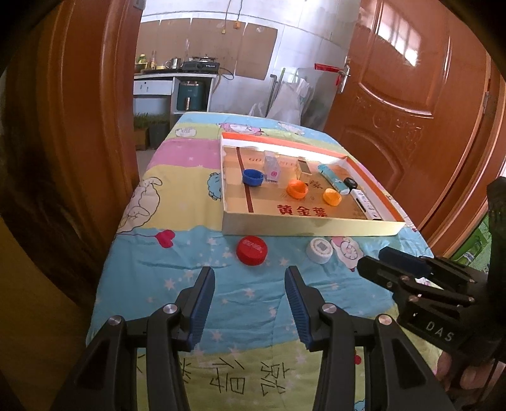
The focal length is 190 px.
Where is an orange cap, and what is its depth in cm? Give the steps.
Pixel: (297, 188)
Opposite edges: (287, 184), (306, 194)
Size in the image = √((306 − 287)² + (194 − 184)²) = 21 px
Real size ≈ 3.2 cm
Distance from the camera = focal length × real size / size in the image = 190 × 3.2 / 21 = 29.0 cm
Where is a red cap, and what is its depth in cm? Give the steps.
Pixel: (252, 250)
Opposite edges: (236, 244), (266, 256)
Size in the image = √((266 − 236)² + (256 − 244)²) = 32 px
Real size ≈ 3.0 cm
Distance from the camera = focal length × real size / size in the image = 190 × 3.0 / 32 = 17.8 cm
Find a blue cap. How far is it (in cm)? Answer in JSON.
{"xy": [252, 176], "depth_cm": 27.9}
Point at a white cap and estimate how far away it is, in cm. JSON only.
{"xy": [319, 250], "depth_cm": 20.1}
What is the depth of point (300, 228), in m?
0.215
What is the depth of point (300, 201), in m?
0.274
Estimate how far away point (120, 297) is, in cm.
12.8
